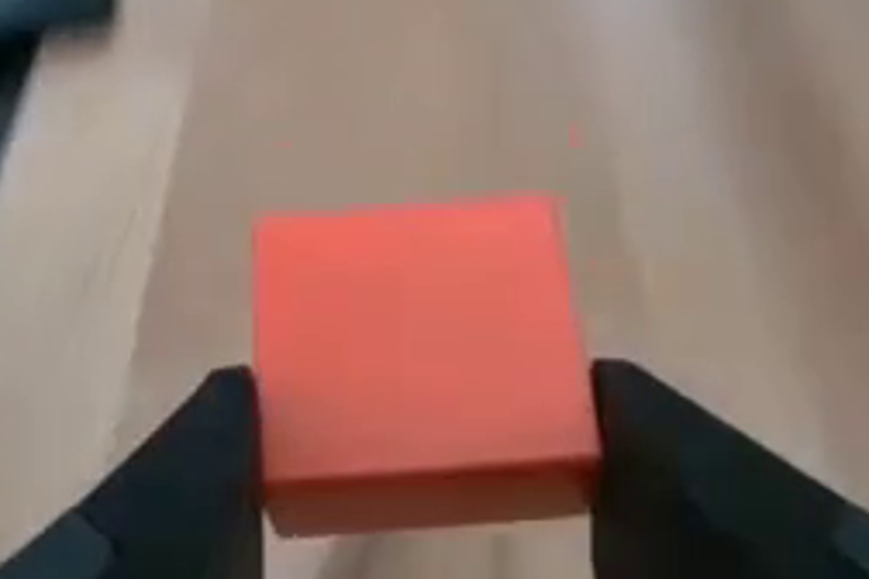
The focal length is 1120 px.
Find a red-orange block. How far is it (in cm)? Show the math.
Location: (418, 339)
Edges: (256, 378), (582, 354)
Apparent size = √((582 − 256)² + (378 − 354)²) = 327 px
Physical size ≈ 2.9 cm
Distance from the camera = focal length × physical size / apparent size = 1120 × 2.9 / 327 = 9.9 cm
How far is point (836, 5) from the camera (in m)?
0.238
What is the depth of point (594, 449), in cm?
9.3
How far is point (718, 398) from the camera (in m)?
0.180
